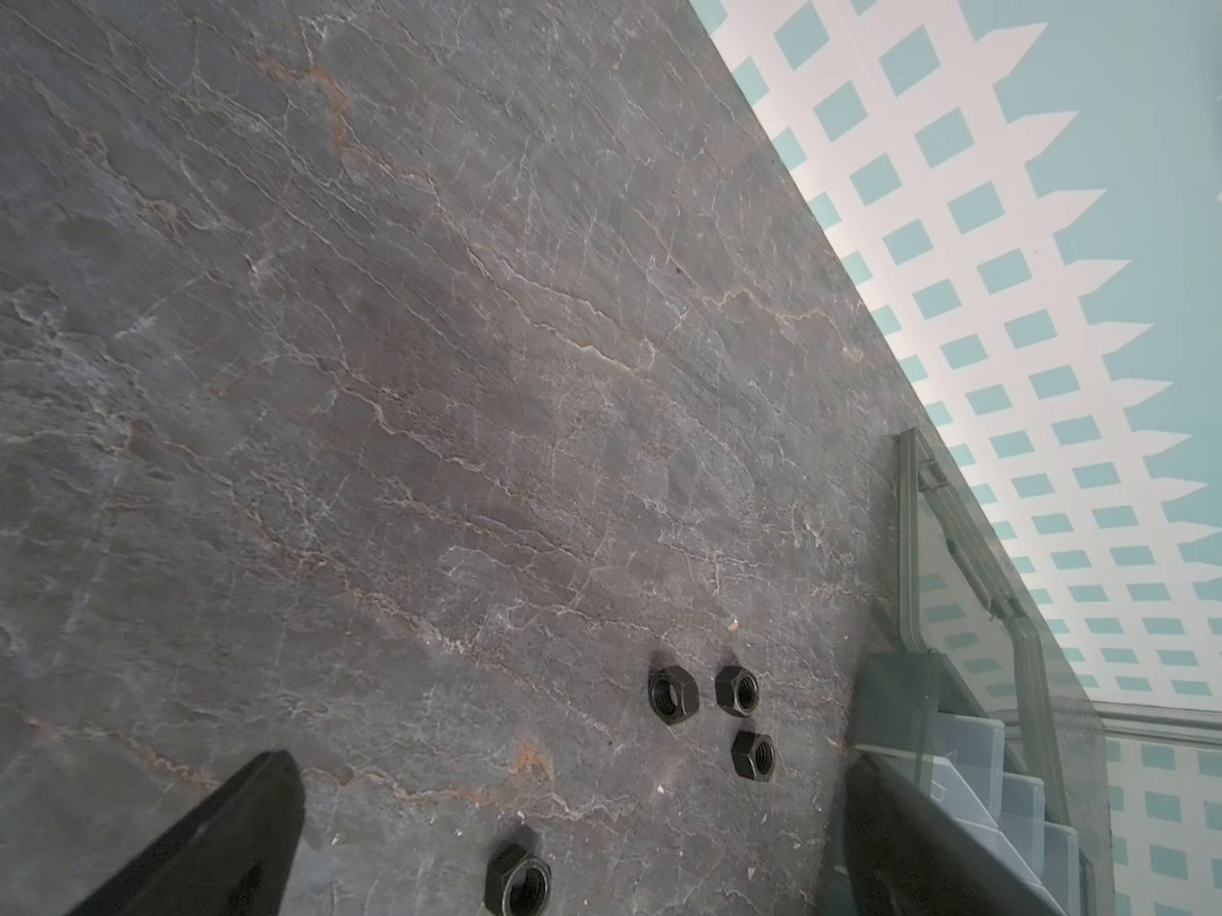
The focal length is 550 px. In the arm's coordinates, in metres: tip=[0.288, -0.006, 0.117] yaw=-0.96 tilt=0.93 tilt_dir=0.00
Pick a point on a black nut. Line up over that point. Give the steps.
Black nut: pixel (518, 873)
Going straight down, the gripper lands at: (354, 715)
Offset right in the image ≈ 0.061 m
Offset up in the image ≈ -0.055 m
Image right, in the arm's axes = (cos(yaw), sin(yaw)) = (cos(-0.96), sin(-0.96)) = (0.574, -0.819)
Image up, in the arm's axes = (-sin(yaw), cos(yaw)) = (0.819, 0.574)
Move = offset right × image right + offset up × image up = 0.061 × (0.574, -0.819) + (-0.055) × (0.819, 0.574) = (-0.010, -0.082) m
New position = tip + move = (0.288, -0.006) + (-0.010, -0.082) = (0.278, -0.088) m
Distance to move = √((-0.010)² + (-0.082)²) = 0.083 m
Lined up already (within 0.02 m)? 0.083 ≥ 0.02, so no
